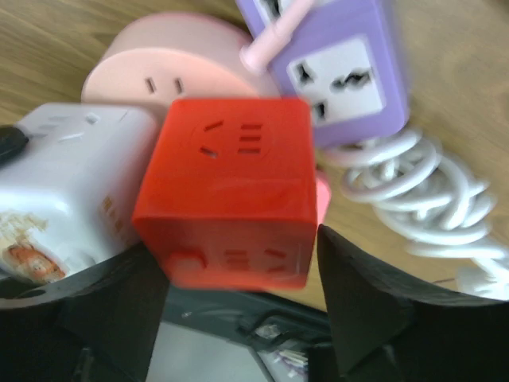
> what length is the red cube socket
7.7 centimeters
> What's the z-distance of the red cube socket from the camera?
9.1 centimeters
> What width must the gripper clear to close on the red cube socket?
5.4 centimeters
